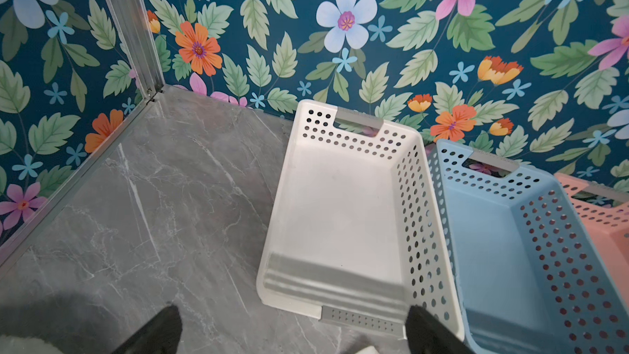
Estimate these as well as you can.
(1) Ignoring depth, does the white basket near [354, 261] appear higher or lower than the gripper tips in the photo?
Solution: higher
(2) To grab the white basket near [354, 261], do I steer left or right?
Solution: right
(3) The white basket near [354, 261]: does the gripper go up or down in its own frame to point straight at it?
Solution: down
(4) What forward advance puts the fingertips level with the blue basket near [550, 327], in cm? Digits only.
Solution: 14.5
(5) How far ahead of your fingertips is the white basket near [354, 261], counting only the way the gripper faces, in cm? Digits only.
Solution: 18.7
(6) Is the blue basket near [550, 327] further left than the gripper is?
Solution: no
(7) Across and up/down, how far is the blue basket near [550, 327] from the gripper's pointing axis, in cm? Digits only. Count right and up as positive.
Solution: [35.3, -22.5]
